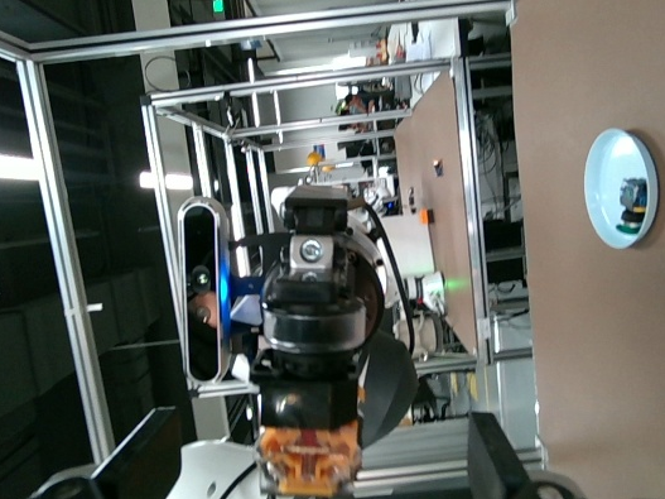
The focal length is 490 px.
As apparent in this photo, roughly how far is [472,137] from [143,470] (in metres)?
1.803

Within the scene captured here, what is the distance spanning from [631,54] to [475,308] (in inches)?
50.88

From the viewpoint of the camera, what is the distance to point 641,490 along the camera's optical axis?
0.779 meters

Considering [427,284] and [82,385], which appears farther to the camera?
[427,284]

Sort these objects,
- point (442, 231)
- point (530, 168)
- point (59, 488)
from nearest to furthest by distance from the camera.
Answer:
point (59, 488) < point (530, 168) < point (442, 231)

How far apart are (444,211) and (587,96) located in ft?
4.663

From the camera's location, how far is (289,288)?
0.170 m

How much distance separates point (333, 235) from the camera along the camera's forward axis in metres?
0.204

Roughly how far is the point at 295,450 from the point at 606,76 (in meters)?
0.810

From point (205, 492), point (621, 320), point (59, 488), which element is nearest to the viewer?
point (59, 488)

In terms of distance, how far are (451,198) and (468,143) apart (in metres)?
0.354

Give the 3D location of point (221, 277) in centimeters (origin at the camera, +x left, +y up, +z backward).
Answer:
(7.0, -1.8, -31.5)

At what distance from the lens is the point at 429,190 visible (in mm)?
2572

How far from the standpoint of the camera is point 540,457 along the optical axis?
1.247 metres

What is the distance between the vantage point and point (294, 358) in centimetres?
16.4

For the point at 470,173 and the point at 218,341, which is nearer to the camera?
the point at 218,341

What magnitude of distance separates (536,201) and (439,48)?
45.50 inches

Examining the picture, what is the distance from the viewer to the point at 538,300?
116.0cm

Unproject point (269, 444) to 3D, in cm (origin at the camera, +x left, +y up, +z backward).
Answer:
(2.1, -6.5, -16.6)

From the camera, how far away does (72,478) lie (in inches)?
4.84

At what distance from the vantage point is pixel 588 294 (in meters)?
0.892

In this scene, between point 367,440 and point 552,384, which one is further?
point 552,384

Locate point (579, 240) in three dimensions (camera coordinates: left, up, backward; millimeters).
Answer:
(-472, 17, -903)
